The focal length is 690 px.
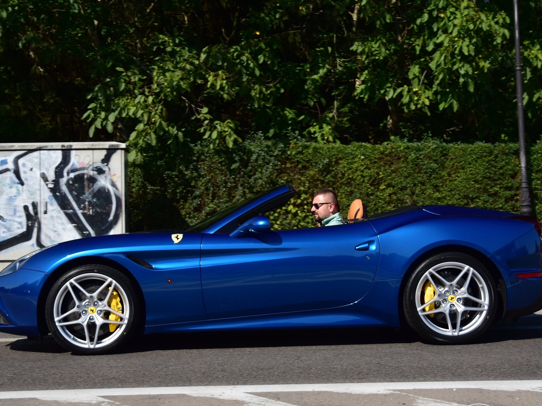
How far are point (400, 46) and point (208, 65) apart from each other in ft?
10.7

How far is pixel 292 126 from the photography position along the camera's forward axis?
1145cm

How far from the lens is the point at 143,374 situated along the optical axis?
471 centimetres

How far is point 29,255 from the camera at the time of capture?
5477 mm

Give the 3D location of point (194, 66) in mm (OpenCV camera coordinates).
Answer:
(-1171, -2079, 10443)

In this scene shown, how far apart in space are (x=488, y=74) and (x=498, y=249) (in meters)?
6.18

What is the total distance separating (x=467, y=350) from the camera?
5.27 meters

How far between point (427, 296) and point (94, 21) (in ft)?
28.0

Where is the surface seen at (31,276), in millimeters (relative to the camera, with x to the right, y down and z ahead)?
(-1816, 558, 5181)

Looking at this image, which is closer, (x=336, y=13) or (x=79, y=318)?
(x=79, y=318)

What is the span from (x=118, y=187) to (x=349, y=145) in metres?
3.75

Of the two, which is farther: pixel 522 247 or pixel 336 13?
pixel 336 13

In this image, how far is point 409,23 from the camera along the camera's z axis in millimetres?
11964

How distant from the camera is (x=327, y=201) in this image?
20.0ft

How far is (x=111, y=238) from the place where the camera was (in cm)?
540

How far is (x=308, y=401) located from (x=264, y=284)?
1.24m

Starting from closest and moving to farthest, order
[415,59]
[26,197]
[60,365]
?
[60,365] → [26,197] → [415,59]

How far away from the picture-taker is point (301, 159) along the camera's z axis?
10906 millimetres

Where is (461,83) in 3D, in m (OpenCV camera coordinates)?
(2.86, -1.80, 10.32)

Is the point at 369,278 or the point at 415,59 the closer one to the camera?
the point at 369,278

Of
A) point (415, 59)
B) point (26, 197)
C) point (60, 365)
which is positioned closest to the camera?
point (60, 365)

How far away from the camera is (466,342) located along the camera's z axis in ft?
17.7

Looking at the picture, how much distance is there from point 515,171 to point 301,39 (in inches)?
188
